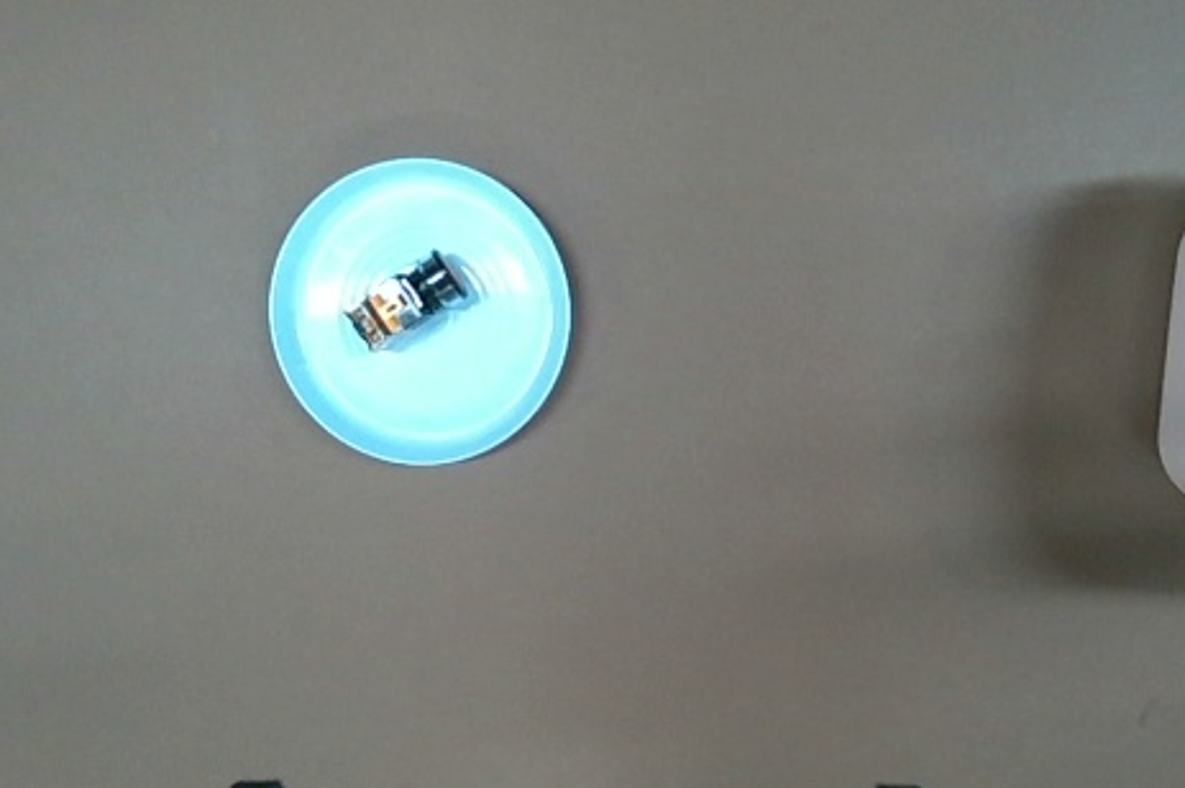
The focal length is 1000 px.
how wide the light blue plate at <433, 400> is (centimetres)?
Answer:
18.4 cm wide.
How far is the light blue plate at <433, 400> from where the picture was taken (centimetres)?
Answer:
Estimated at 61.9 cm.
